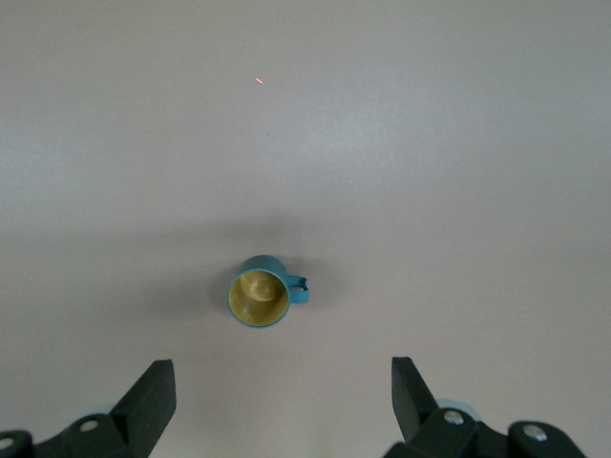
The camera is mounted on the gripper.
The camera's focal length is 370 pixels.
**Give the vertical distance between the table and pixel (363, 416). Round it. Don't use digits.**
Zero centimetres.

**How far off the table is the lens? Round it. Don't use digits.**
Fifty-six centimetres.

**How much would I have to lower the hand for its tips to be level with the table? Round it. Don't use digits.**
Forty centimetres.

